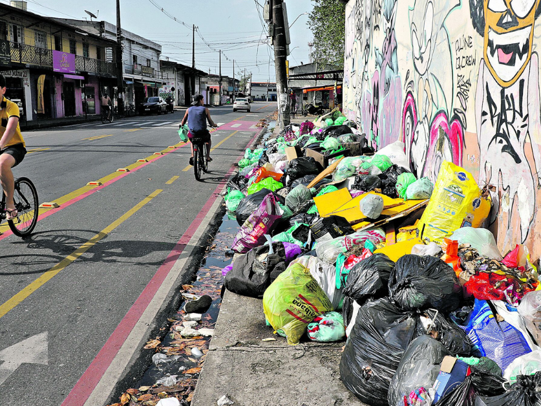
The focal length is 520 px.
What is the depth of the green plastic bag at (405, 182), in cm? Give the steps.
Edges: (412, 173), (398, 196)
Actual size ~ 33.2 cm
Apparent size = sqrt((412 - 398)**2 + (196 - 173)**2) = 27 px
Depth = focal length * actual size / apparent size = 520 * 33.2 / 27 = 639.4 cm
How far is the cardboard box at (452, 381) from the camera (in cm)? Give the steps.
Edges: (453, 357), (434, 404)
Actual size ~ 25.0 cm
Apparent size = sqrt((453 - 434)**2 + (404 - 357)**2) = 51 px
Depth = focal length * actual size / apparent size = 520 * 25.0 / 51 = 254.9 cm
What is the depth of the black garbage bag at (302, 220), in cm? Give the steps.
Edges: (289, 220), (319, 218)
Actual size ~ 36.3 cm
Apparent size = sqrt((319 - 289)**2 + (220 - 218)**2) = 30 px
Depth = focal length * actual size / apparent size = 520 * 36.3 / 30 = 629.2 cm
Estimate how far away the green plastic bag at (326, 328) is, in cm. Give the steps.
Edges: (307, 327), (344, 327)
Actual size ~ 27.4 cm
Apparent size = 344 - 307 = 37 px
Depth = focal length * actual size / apparent size = 520 * 27.4 / 37 = 385.1 cm
